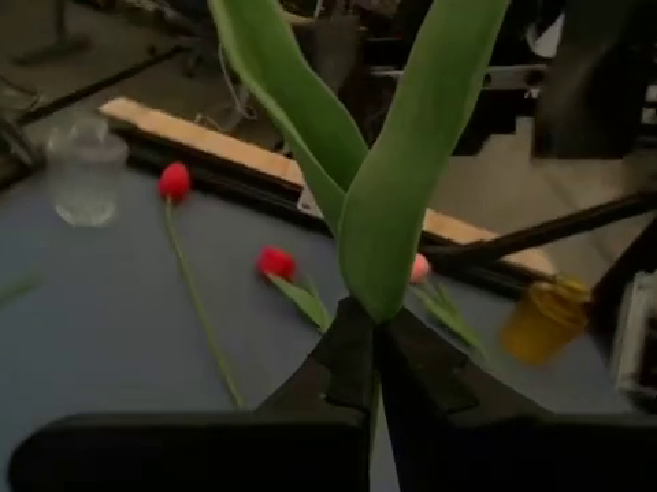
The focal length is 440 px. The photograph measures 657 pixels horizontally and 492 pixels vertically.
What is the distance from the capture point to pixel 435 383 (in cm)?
6.6

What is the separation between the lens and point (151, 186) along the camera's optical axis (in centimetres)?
54.0

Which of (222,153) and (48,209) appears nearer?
(48,209)

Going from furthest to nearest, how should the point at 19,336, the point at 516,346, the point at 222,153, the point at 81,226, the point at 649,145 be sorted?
1. the point at 222,153
2. the point at 516,346
3. the point at 81,226
4. the point at 19,336
5. the point at 649,145

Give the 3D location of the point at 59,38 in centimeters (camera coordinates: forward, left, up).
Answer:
(287.2, 171.9, 132.7)

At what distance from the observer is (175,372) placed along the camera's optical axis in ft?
1.15

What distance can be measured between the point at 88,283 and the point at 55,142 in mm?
133

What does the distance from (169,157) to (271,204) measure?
0.15 m

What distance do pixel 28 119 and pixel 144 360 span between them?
230.0 centimetres

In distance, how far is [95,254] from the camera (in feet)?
1.38

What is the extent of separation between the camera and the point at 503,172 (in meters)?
3.98

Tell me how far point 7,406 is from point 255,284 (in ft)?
0.74

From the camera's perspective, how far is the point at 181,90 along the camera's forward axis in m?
2.98

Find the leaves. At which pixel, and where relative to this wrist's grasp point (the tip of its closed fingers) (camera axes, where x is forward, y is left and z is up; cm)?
(378,253), offset (-0.9, 0.2, 1.8)

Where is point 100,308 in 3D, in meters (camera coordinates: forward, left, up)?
(0.375, 0.191, -0.052)

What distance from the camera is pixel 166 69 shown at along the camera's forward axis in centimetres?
319.7

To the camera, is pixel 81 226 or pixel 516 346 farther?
pixel 516 346

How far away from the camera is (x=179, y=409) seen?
0.33 meters
